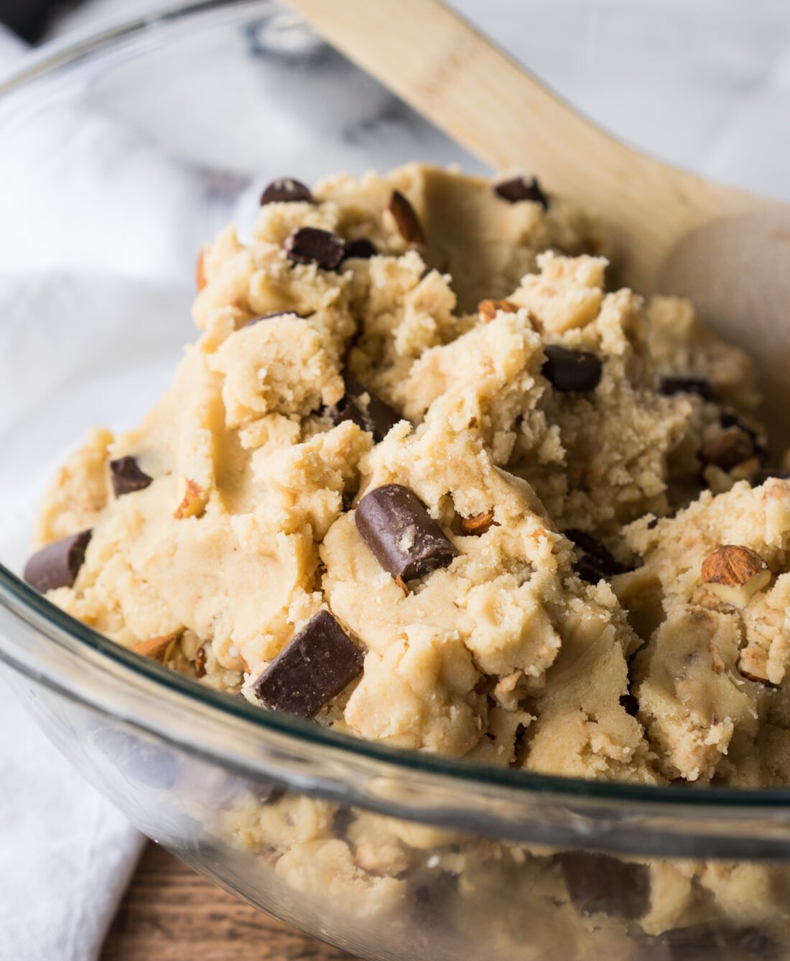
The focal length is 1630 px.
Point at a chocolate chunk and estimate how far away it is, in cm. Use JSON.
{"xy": [310, 668], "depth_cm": 24.6}
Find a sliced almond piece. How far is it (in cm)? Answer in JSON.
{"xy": [735, 573], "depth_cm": 25.9}
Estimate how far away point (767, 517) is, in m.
0.27
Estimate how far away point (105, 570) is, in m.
0.29
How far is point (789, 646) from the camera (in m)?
0.26
